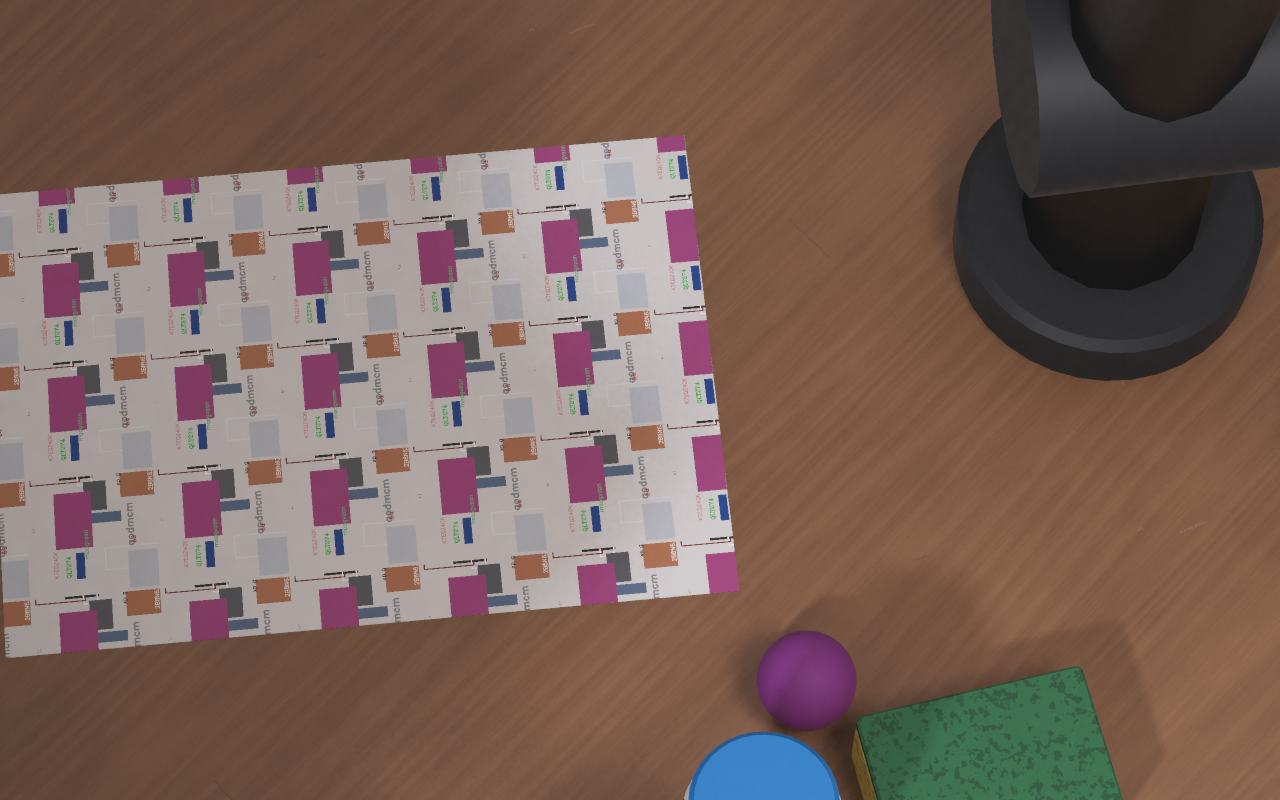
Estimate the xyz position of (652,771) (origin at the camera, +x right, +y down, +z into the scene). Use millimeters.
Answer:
(5, 148, 1701)

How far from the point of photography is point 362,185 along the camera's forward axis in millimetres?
1808

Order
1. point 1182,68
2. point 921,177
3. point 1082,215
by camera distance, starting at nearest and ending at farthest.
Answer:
1. point 1182,68
2. point 1082,215
3. point 921,177

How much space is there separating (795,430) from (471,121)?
19.8cm

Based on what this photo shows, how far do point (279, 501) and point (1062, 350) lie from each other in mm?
327

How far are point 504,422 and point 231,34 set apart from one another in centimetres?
21.8

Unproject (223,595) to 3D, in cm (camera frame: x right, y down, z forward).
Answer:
(-16.9, 7.9, 173.0)

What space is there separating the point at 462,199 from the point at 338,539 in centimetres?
16.3

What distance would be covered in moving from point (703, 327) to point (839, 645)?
165 mm

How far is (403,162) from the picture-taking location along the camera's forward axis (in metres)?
1.813

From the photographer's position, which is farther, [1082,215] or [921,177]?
[921,177]

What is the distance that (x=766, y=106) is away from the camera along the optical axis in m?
1.826

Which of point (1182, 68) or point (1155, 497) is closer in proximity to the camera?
point (1182, 68)

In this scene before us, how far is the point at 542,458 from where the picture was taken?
5.763 ft

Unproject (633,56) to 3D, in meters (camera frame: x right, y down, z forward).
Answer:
(-0.003, -0.148, 1.836)

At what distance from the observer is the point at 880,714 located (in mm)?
1668

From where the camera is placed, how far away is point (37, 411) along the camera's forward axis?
176.3cm

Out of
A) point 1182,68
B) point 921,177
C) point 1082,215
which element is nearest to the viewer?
point 1182,68

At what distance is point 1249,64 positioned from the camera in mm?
1589

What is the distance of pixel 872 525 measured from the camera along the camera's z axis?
1.746m

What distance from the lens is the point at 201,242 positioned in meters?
1.796

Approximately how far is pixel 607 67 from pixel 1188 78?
34.6cm

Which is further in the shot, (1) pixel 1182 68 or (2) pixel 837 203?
(2) pixel 837 203
